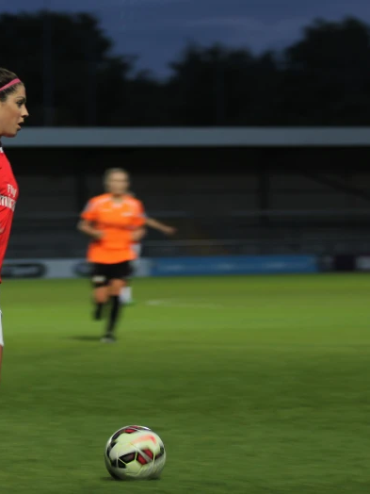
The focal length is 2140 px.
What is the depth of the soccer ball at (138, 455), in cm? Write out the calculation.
Endpoints: (104, 452), (166, 452)
Real size ≈ 29.3 cm
Size in pixels = 166 - 104 = 62 px
Distance = focal length × real size / size in pixels = 2140 × 29.3 / 62 = 1011.3 cm
